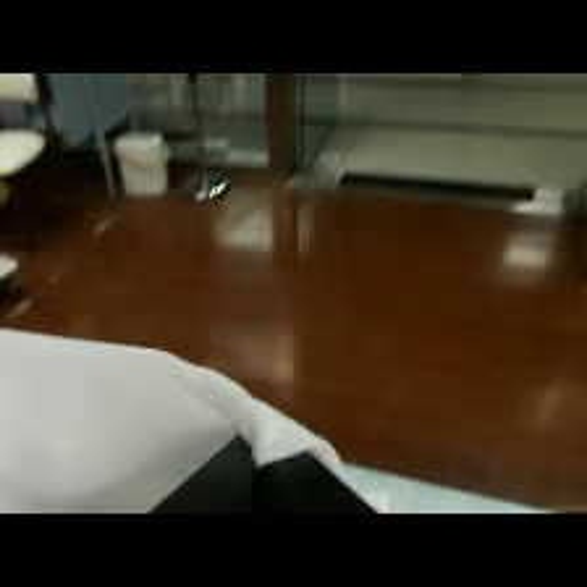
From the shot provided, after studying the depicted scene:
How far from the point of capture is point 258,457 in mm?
170

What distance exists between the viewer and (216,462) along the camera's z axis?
0.160 meters

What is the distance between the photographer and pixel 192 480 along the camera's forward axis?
0.147 metres

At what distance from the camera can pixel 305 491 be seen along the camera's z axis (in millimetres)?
142
